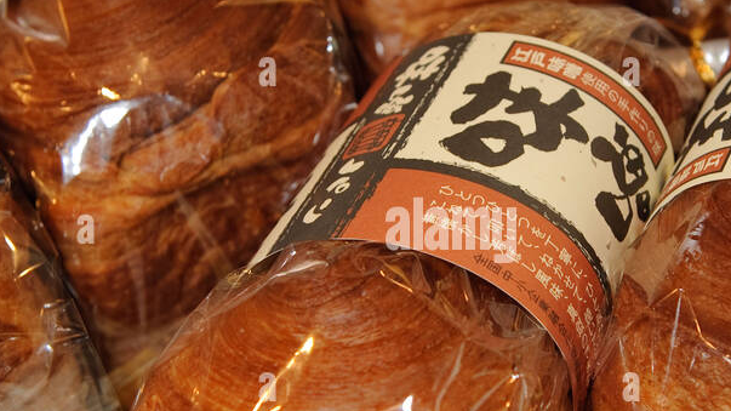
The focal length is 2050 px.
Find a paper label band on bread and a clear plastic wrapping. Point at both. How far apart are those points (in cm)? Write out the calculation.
Paper label band on bread: at (497, 176), depth ≈ 43.2 cm
Clear plastic wrapping: at (346, 398), depth ≈ 40.4 cm
Offset across the image ≈ 5.4 cm
Depth offset = 43.2 - 40.4 = 2.8 cm
Distance = sqrt(offset across the image^2 + depth offset^2) = sqrt(5.4^2 + 2.8^2) = 6.1 cm
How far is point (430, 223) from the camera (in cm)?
42.1
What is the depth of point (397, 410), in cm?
40.3
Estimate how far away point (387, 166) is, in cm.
43.5
